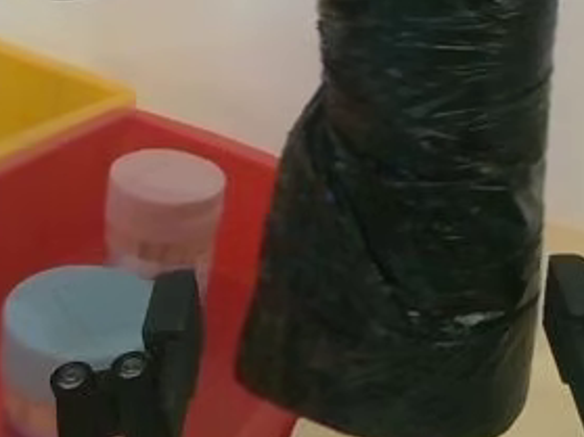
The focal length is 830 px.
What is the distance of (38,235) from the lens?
0.404 meters

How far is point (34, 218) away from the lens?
0.396 m

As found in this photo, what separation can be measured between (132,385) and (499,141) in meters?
0.079

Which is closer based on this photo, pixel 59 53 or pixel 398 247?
pixel 398 247

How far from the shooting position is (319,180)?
168 mm

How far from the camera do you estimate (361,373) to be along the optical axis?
0.571 feet

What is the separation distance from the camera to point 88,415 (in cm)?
14.6

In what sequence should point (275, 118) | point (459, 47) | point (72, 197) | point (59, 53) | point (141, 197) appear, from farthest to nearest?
point (59, 53) > point (275, 118) > point (72, 197) > point (141, 197) > point (459, 47)

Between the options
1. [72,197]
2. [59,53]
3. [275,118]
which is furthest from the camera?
[59,53]

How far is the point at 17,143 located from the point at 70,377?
26.0cm

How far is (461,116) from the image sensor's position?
14.9 cm

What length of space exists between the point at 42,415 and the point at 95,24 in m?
0.349

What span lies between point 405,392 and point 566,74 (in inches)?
12.39

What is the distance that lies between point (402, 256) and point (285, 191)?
3.0cm

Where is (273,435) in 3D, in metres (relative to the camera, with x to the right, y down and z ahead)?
(-0.005, 0.063, 0.253)

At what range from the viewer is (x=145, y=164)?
1.188 feet

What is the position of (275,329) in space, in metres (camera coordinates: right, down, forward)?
(-0.003, 0.023, 0.183)

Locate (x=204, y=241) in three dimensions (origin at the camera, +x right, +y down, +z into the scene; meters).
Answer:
(-0.037, 0.009, 0.357)

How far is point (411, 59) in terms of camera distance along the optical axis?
0.476 feet

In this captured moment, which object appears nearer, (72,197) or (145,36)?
(72,197)

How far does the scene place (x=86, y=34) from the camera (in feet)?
1.813

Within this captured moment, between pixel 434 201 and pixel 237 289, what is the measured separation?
11.38 inches

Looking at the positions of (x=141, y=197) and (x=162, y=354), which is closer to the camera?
(x=162, y=354)
